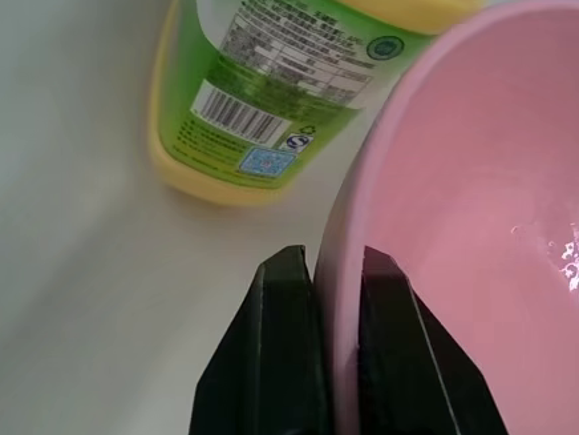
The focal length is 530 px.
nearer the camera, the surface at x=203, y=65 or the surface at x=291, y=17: The surface at x=291, y=17
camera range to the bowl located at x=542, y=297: 5.6 in
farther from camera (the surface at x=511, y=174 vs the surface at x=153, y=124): The surface at x=153, y=124
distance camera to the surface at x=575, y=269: 5.7 in
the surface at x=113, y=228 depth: 8.8 in
